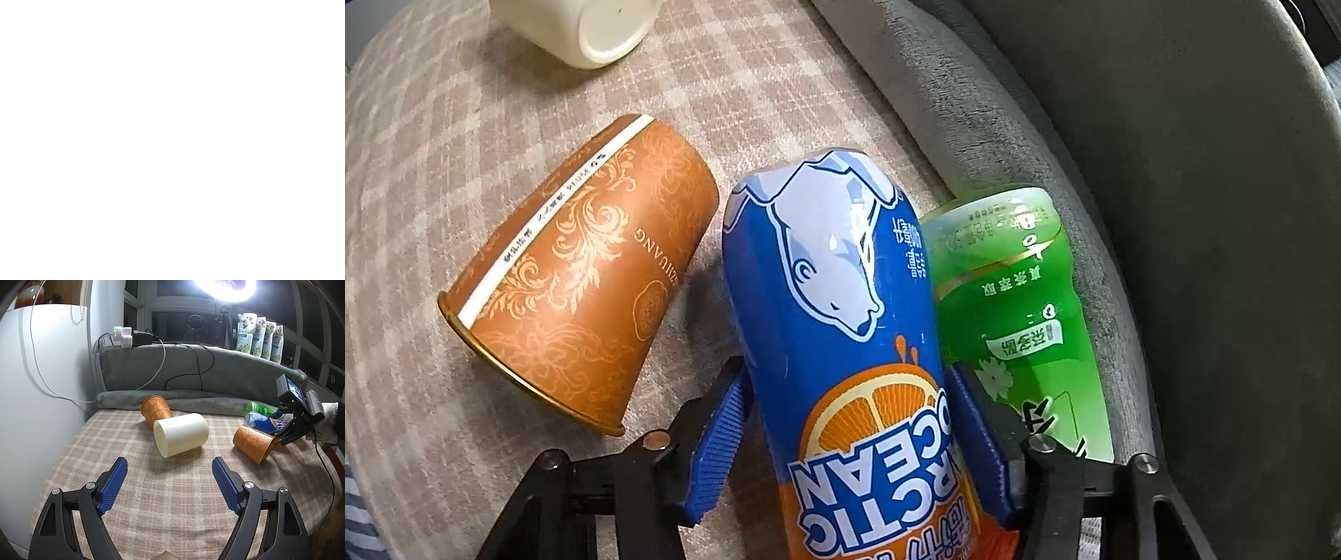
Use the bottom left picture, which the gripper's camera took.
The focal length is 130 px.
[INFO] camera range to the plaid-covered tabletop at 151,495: 189 millimeters.
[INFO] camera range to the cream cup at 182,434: 233 millimeters.
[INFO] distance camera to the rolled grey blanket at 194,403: 391 millimeters.
